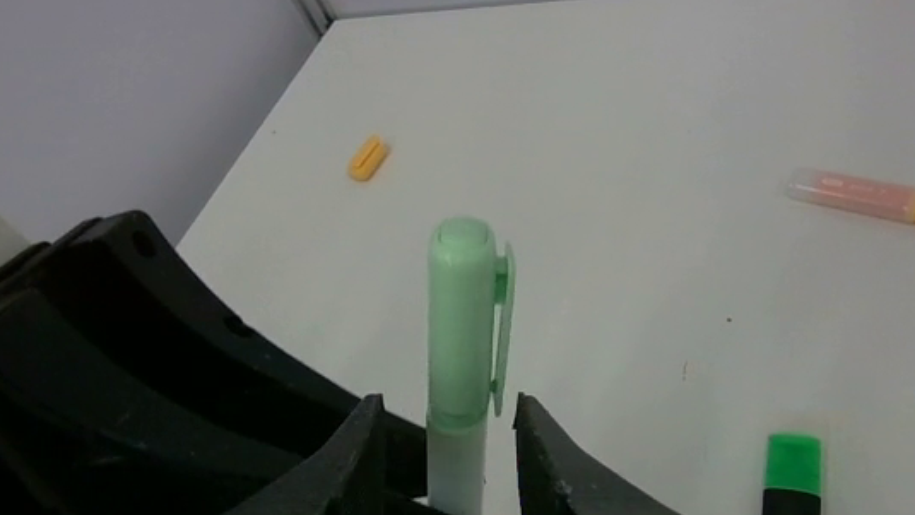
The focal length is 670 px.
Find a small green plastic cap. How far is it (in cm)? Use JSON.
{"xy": [794, 457], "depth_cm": 35.6}
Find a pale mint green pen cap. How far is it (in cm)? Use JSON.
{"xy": [471, 279], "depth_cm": 13.4}
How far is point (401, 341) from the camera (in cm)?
51.3
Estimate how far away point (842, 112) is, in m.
0.49
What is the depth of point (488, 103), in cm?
63.7
